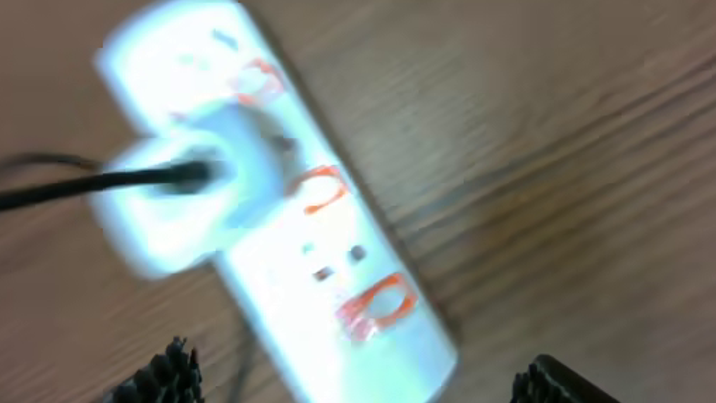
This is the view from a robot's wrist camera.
Could you estimate how far the spot at (106, 282) is from the camera?
=> 251 millimeters.
Could you estimate how far the spot at (315, 352) is from the camera?
=> 203 millimeters.
Could you estimate how far the spot at (30, 88) is from the camera?
=> 257 millimeters.
Could you estimate how far the spot at (651, 69) is from the camera?
=> 195 millimeters.
Could you estimate how far the spot at (300, 47) is from the camera?
=> 226 millimeters.
Could you estimate how far the spot at (85, 164) is from the camera?
=> 251 millimeters.
Can you estimate how far the spot at (651, 69) is from the spot at (30, 88)?
=> 315 millimeters.
